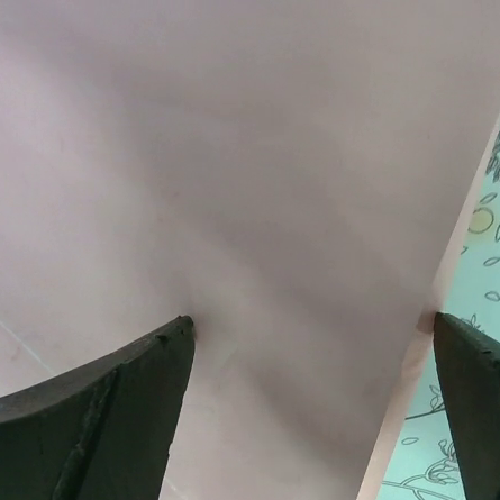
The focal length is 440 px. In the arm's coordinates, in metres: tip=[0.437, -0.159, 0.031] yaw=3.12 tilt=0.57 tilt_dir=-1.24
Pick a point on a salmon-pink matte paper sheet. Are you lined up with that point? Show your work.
Salmon-pink matte paper sheet: pixel (254, 169)
Going straight down, the gripper lands at: (318, 313)
Error right in the picture ≈ -0.023 m
Error up in the picture ≈ 0.051 m
Picture right, in the arm's axes = (cos(yaw), sin(yaw)) = (cos(3.12), sin(3.12)) = (-1.000, 0.022)
Picture up, in the arm's axes = (-sin(yaw), cos(yaw)) = (-0.022, -1.000)
Move = error right × picture right + error up × picture up = -0.023 × (-1.000, 0.022) + 0.051 × (-0.022, -1.000) = (0.022, -0.052) m
New position = tip + move = (0.437, -0.159) + (0.022, -0.052) = (0.459, -0.211) m
Length of the move = √(0.022² + (-0.052)²) = 0.056 m
Lined up (within 0.02 m)? 0.056 ≥ 0.02, so no
